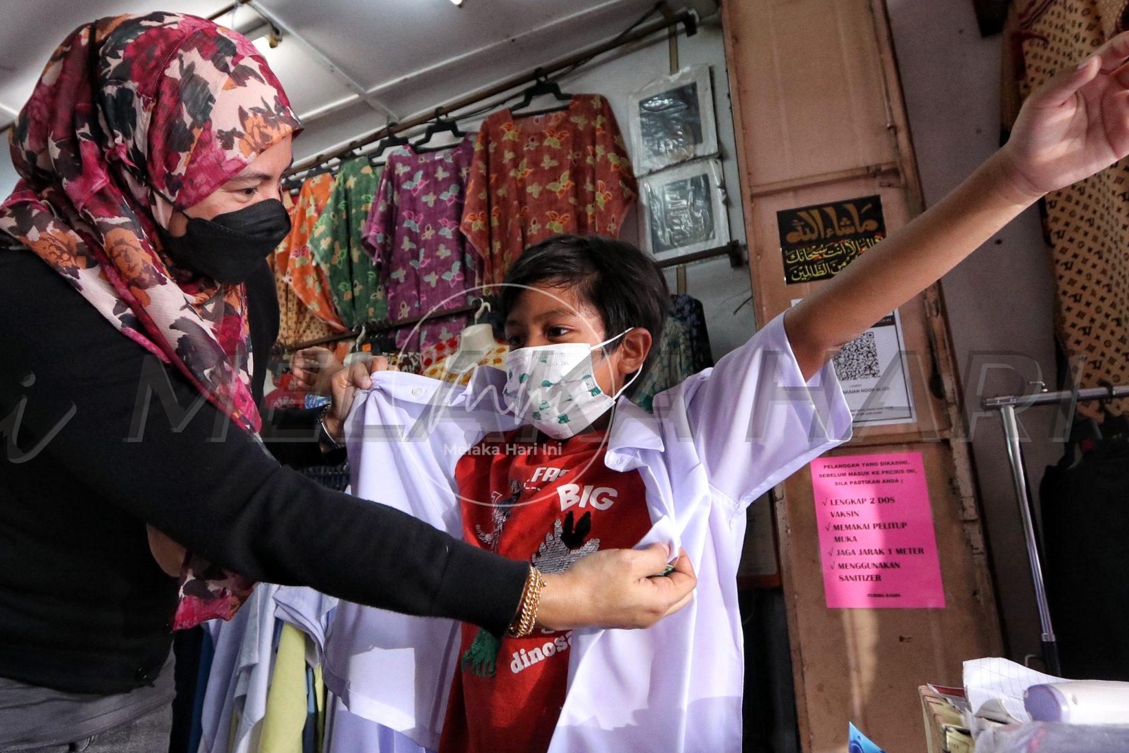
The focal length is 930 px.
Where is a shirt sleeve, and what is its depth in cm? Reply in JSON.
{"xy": [210, 466], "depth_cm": 69.2}
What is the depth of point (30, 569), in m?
0.734
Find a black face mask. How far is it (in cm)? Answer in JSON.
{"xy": [229, 242], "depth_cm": 81.3}
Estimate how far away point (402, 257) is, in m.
2.022
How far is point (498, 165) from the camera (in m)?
1.966
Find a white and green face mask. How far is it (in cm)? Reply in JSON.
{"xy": [557, 386], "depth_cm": 94.5}
